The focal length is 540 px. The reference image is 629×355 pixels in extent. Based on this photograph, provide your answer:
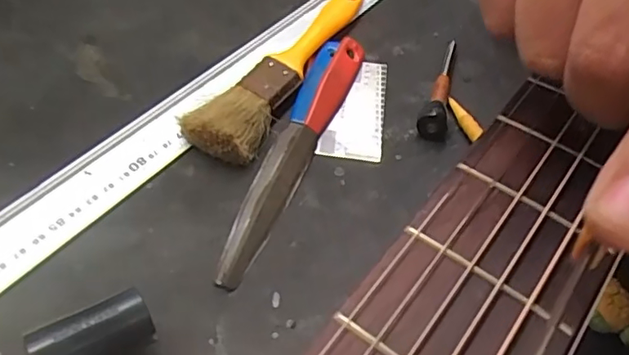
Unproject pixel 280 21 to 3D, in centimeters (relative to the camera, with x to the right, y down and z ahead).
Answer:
(-2.3, -10.6, 37.0)

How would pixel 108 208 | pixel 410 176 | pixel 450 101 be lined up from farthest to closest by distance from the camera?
pixel 450 101 → pixel 410 176 → pixel 108 208

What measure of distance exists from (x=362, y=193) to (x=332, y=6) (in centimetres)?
16.1

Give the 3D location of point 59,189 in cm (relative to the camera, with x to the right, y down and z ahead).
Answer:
(-12.5, 0.6, 26.6)

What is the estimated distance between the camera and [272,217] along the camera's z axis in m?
0.27

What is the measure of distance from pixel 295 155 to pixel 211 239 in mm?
63

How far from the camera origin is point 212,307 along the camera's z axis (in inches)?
9.34

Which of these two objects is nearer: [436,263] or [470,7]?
[436,263]

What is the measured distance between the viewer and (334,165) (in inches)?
11.66

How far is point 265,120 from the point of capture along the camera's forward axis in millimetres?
298

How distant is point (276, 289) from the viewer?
24.4cm

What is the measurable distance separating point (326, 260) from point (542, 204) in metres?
0.13

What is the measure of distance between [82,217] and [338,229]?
12.3 centimetres

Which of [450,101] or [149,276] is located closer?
[149,276]

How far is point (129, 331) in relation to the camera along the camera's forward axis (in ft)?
0.65

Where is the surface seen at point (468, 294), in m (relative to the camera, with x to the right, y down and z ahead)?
(0.035, 0.026, 0.123)

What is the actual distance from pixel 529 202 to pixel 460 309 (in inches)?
1.57

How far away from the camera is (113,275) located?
9.59 inches

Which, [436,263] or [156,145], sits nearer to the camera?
[436,263]

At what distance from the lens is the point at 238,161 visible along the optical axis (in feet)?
0.94

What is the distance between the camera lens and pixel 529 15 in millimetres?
134

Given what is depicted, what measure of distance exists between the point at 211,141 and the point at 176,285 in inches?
3.08

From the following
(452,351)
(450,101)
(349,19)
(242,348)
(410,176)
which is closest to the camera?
(452,351)
